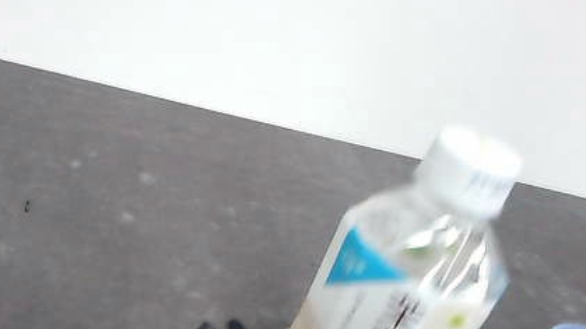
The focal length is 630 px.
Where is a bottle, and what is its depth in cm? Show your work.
Position in the image: (411, 277)
Edge pixels: (332, 241), (478, 328)
Size in the image = sqrt((478 - 332)^2 + (328 - 241)^2) = 170 px
Physical size: about 5.9 cm
Depth = focal length * physical size / size in the image = 630 * 5.9 / 170 = 21.9 cm
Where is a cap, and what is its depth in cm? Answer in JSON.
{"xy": [470, 170], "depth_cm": 21.1}
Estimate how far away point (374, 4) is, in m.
0.716
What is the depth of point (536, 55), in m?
0.771
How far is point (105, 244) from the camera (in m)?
0.470
